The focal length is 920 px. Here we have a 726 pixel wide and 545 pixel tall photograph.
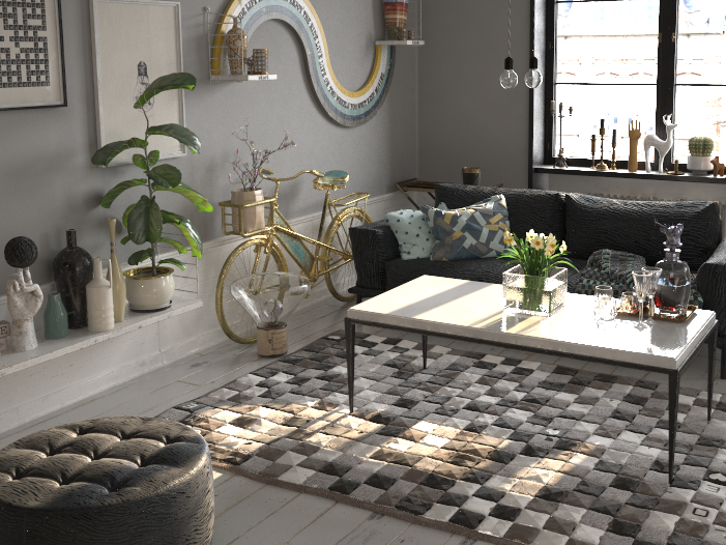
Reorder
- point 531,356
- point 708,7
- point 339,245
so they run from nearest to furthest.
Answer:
1. point 531,356
2. point 339,245
3. point 708,7

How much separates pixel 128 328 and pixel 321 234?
1.71 metres

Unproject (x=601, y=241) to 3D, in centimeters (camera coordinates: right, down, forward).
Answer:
(137, -18, 523)

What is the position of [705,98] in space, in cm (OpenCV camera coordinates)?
(1342, -677, 3487)

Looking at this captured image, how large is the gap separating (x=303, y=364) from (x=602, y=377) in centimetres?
153

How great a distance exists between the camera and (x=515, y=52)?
6.48m

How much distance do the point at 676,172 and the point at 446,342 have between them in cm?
217

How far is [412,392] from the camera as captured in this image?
14.5 ft

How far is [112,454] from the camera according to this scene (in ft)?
10.1

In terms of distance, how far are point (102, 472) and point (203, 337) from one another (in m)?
2.30

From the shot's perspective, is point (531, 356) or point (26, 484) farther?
point (531, 356)

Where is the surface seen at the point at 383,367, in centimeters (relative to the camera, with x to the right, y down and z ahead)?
(11, 48, 478)

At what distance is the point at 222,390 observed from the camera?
453 cm

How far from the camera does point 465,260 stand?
17.7 ft

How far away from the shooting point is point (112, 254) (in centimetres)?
430

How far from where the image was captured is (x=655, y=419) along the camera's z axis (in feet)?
13.3

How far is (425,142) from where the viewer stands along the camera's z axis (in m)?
7.03

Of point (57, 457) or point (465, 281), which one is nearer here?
point (57, 457)

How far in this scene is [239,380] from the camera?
4.66 m

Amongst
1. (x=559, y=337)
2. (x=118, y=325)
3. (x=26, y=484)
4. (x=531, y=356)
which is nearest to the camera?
(x=26, y=484)

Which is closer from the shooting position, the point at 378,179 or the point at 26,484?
the point at 26,484

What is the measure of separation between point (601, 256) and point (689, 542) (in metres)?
2.18

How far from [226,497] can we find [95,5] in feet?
7.65
